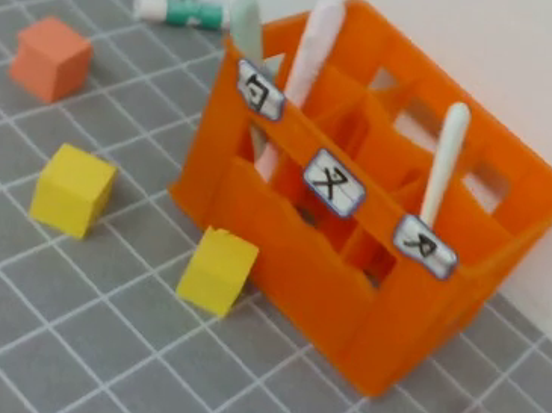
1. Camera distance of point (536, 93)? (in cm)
61.1
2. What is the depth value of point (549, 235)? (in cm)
64.9
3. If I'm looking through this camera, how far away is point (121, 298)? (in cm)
55.6
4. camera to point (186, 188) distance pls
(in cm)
60.9
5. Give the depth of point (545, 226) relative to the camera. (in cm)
54.9
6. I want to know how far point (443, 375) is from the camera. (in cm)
61.7
